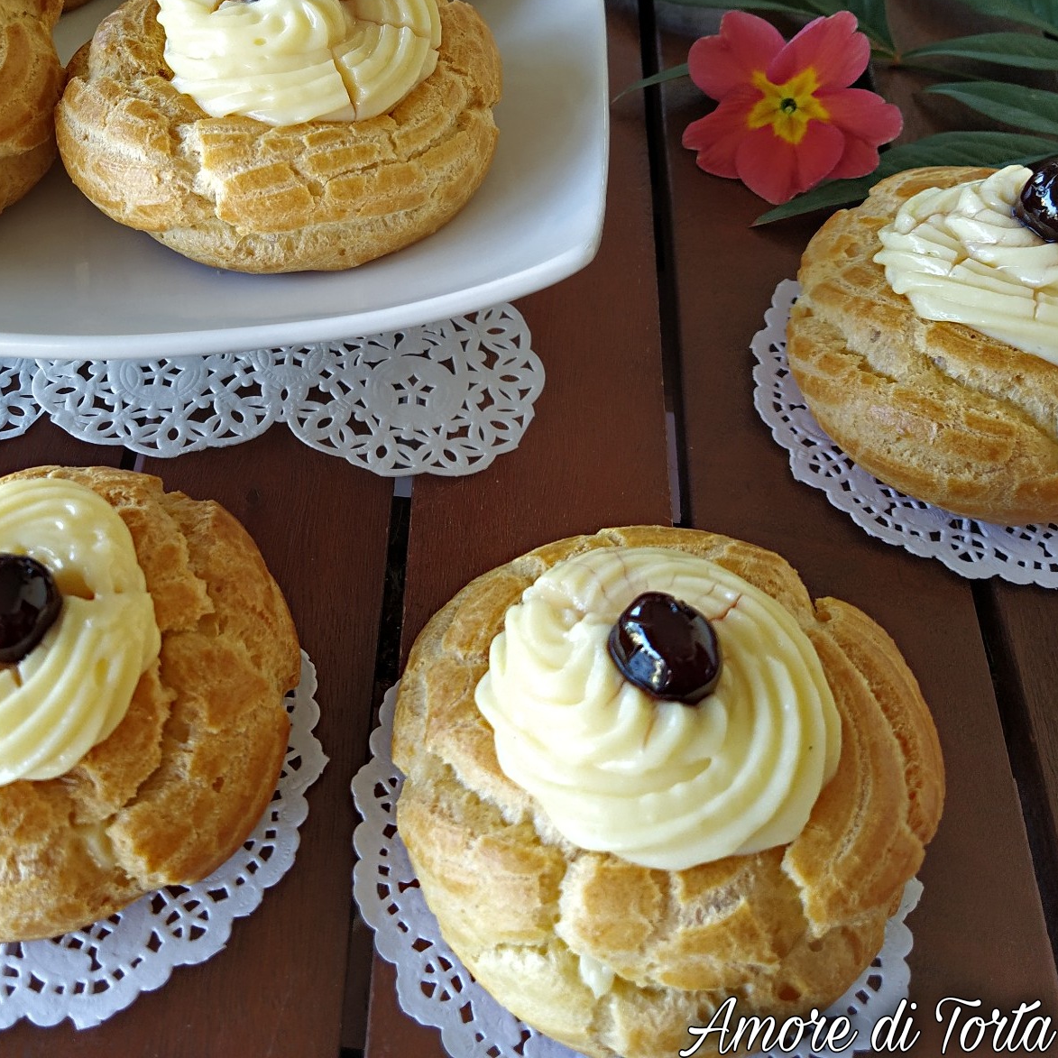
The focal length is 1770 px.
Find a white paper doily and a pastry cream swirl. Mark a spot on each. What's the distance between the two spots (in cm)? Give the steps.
White paper doily: at (48, 962), depth ≈ 31.1 cm
Pastry cream swirl: at (651, 740), depth ≈ 29.0 cm
Gap in the image plane ≈ 11.1 cm
Depth gap = 31.1 - 29.0 = 2.1 cm
Total distance = sqrt(gap in the image plane^2 + depth gap^2) = sqrt(11.1^2 + 2.1^2) = 11.3 cm
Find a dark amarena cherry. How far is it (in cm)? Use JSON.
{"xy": [1, 608], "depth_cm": 29.5}
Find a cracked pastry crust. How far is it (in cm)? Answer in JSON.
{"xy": [119, 783], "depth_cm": 30.1}
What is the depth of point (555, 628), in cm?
30.7
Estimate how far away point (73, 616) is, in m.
0.303
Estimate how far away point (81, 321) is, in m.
0.367
